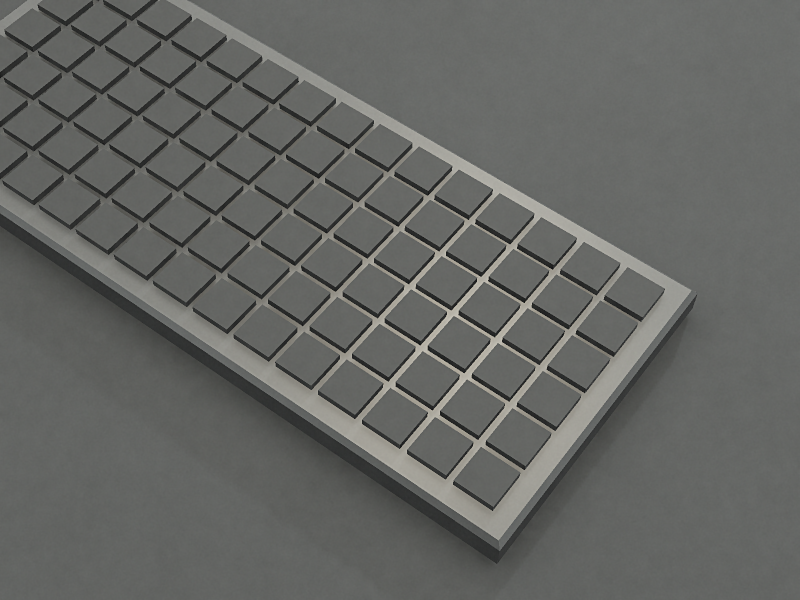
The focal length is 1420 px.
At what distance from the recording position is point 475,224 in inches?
21.12

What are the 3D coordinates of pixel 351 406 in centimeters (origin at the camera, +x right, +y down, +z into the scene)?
(-1.7, 3.6, 48.6)

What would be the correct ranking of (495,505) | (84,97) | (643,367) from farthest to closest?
(84,97) > (643,367) > (495,505)

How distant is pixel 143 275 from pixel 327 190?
7.7 cm

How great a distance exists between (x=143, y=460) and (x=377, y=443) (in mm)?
81

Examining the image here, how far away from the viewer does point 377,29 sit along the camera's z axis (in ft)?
2.02

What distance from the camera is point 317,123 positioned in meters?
0.56

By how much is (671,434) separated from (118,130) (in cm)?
24.1

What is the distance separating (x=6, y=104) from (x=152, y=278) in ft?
0.34

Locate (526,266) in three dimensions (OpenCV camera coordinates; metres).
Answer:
(0.046, -0.012, 0.522)

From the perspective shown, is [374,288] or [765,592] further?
[374,288]

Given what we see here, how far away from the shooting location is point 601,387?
0.50 m

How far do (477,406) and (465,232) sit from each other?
0.07m

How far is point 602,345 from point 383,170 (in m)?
0.11

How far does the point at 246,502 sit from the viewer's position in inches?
18.99

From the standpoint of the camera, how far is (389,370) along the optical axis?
0.49 meters

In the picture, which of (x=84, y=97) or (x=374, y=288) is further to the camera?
(x=84, y=97)

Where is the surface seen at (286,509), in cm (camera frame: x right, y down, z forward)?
(-3.8, 7.1, 48.1)

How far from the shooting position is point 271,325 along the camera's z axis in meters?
0.50

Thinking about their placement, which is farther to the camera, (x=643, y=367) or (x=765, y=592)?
(x=643, y=367)

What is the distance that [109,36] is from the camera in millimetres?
585

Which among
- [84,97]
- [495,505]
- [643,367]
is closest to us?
[495,505]

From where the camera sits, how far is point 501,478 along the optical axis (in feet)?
1.55
